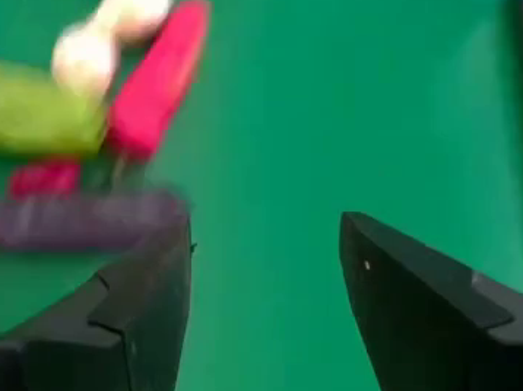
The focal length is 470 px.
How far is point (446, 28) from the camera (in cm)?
42.6
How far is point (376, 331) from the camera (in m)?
0.09
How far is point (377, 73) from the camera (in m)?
0.38
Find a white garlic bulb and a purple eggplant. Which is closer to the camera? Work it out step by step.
White garlic bulb: at (86, 47), depth ≈ 27.5 cm
Purple eggplant: at (84, 222), depth ≈ 24.5 cm
Depths: 24.5 < 27.5
Answer: purple eggplant
